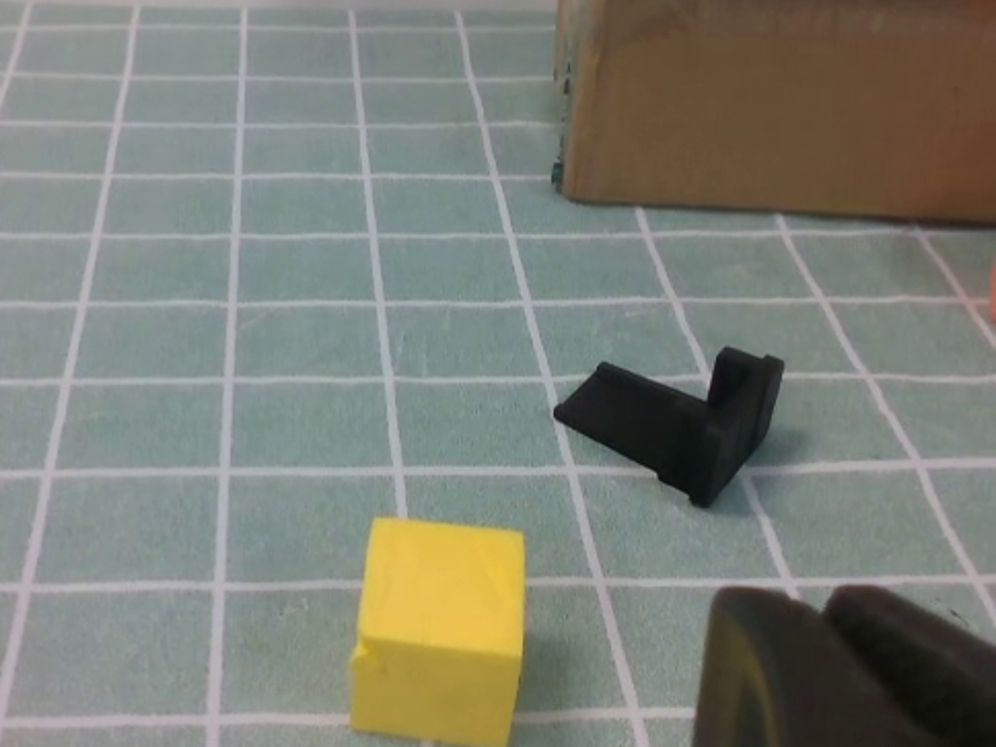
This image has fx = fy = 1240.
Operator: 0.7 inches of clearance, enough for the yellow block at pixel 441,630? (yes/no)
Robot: No.
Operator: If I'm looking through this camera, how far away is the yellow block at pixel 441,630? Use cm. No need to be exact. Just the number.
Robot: 26
